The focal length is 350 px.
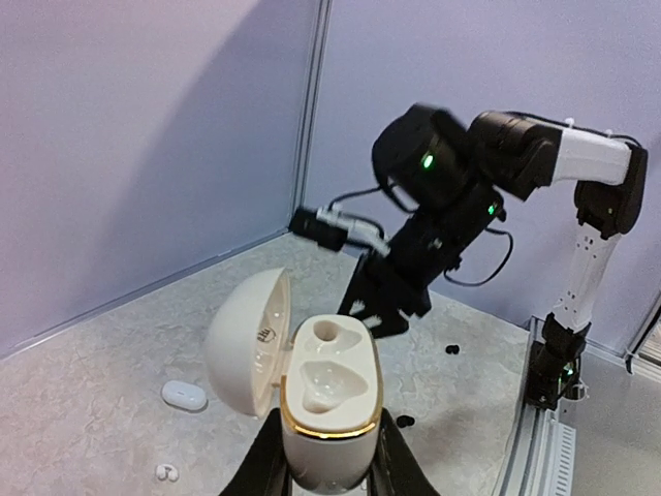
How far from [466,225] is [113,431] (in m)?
0.494

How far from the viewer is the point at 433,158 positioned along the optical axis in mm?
239

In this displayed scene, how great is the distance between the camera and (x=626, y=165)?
32.5 centimetres

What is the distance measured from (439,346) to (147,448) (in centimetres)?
53.4

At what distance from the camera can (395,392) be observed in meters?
0.524

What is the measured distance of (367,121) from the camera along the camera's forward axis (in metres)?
0.870

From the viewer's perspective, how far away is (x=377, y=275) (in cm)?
28.6

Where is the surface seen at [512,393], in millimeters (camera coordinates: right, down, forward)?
(334, 271, 534)

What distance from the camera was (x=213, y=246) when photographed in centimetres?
83.2

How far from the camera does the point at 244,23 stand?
650mm

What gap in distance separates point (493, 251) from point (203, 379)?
0.689 m

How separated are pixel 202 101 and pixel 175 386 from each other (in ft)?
1.777

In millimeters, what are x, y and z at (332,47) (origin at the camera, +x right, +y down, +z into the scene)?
(12, -532, 854)

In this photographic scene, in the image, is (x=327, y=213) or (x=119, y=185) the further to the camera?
(x=119, y=185)

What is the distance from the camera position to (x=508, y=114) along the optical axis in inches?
10.89

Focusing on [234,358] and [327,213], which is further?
[327,213]

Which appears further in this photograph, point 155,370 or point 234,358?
point 155,370

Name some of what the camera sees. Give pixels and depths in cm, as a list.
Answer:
- open white charging case (331,380): 7.4 cm
